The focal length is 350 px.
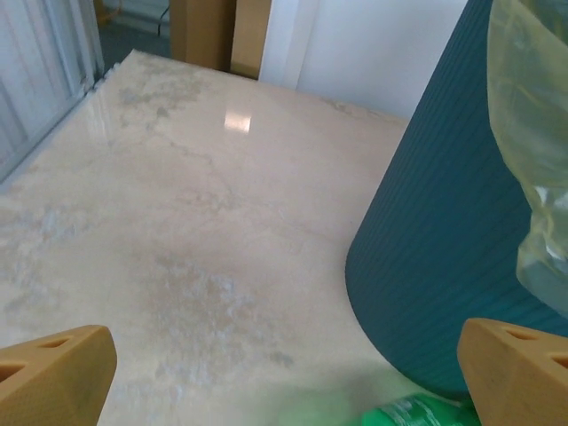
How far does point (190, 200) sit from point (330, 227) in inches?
5.87

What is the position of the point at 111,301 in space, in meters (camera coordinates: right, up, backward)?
(-0.134, -0.072, -0.273)

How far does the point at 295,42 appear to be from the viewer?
505mm

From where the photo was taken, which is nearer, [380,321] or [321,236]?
[380,321]

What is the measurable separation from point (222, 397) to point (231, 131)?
30.5 cm

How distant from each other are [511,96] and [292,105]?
0.404 meters

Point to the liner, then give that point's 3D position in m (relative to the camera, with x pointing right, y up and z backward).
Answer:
[532,133], at (0.089, 0.027, -0.121)

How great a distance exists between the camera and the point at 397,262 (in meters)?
0.242

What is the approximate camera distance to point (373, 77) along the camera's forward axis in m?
0.532

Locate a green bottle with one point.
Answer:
(417,413)

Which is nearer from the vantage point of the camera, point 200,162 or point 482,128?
point 482,128

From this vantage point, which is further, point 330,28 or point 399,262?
point 330,28

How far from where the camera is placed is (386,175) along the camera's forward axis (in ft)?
0.880

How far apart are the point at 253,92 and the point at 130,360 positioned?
1.276 ft

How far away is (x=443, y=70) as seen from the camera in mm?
191

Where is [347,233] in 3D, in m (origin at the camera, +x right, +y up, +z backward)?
(0.071, -0.024, -0.368)

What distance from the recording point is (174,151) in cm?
39.6

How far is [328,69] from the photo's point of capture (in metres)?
0.533

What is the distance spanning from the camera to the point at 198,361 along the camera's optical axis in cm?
25.7
